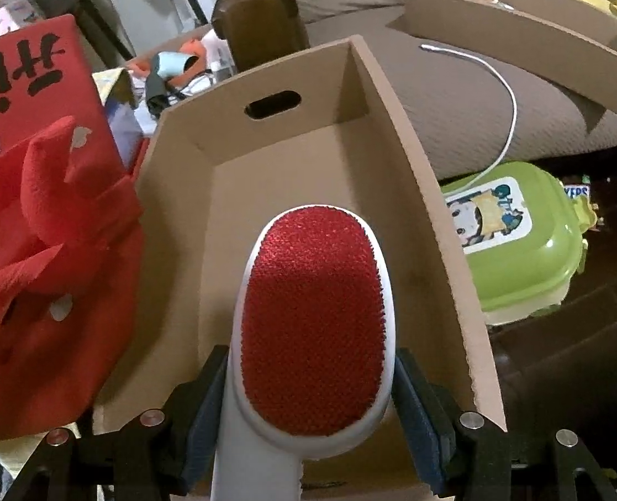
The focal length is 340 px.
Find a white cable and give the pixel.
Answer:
[514, 113]

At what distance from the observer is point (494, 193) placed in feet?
1.335

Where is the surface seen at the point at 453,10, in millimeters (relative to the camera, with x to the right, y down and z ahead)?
(211, -356, 374)

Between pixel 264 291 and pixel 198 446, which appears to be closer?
pixel 198 446

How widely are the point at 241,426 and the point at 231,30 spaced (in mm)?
386

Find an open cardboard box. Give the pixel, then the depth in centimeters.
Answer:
(430, 228), 18.1 centimeters

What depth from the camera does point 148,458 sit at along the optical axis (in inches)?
2.36

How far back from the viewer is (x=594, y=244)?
60.2 centimetres

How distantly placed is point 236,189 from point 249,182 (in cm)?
1.9

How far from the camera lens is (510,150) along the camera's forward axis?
394mm

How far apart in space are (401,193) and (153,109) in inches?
19.25

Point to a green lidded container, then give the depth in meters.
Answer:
[512,241], 0.361 meters

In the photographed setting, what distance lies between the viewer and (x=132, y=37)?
86.1 centimetres

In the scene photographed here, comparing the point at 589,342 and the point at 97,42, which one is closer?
the point at 589,342

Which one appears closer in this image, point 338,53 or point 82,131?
point 82,131

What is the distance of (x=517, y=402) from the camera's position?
51.0 centimetres

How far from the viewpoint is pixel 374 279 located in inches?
4.79

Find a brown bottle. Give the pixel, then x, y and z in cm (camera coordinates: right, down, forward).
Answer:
(259, 25), at (-5.5, -25.5, 32.1)

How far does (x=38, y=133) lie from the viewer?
0.103 m

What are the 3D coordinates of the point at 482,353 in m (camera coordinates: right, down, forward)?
(0.077, 0.045, 0.132)

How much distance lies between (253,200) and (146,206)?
5.16 inches
